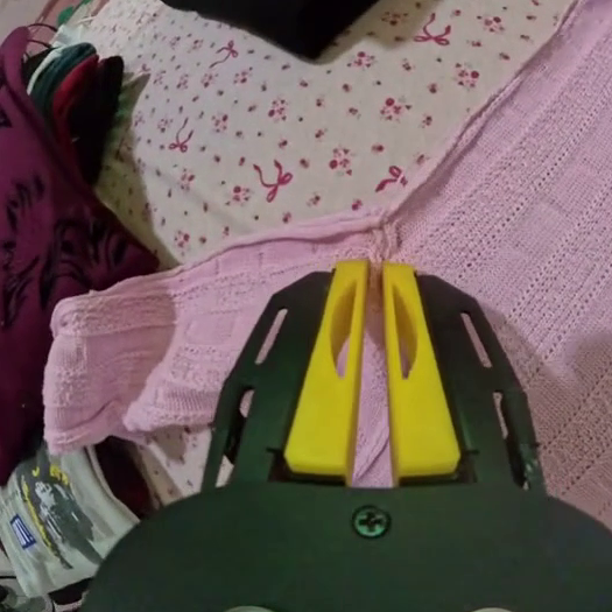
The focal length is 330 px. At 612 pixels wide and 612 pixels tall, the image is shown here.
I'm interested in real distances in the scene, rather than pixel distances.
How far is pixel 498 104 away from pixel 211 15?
0.926 feet

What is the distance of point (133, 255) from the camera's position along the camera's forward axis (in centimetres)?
20.9

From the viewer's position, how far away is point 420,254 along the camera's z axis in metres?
0.16

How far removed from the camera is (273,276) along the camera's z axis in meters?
0.20

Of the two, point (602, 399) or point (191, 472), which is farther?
point (191, 472)

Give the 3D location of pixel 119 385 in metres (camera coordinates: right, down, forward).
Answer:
(-0.124, 0.053, 0.201)

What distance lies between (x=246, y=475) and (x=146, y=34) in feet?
1.49

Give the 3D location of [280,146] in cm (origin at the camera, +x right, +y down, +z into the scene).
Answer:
(-2.0, -10.4, 20.1)

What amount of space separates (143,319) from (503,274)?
8.63 inches

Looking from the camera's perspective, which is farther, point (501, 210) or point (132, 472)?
point (132, 472)

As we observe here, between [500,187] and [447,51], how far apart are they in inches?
3.98

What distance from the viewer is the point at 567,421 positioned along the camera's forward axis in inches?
5.01

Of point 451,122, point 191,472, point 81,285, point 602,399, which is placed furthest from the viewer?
point 191,472

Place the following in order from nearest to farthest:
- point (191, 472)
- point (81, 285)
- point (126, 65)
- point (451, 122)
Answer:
point (451, 122)
point (81, 285)
point (191, 472)
point (126, 65)

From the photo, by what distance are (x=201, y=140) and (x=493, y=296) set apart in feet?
0.76

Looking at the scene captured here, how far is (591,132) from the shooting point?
0.12 meters

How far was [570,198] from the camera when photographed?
12.8cm

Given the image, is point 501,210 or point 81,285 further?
point 81,285

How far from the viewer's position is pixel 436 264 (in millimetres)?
157

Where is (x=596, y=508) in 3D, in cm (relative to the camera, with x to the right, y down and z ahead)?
(15.2, 12.3, 11.6)

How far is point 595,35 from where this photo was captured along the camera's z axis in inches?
4.14

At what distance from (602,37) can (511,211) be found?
0.493 ft

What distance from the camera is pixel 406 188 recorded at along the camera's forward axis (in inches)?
6.07
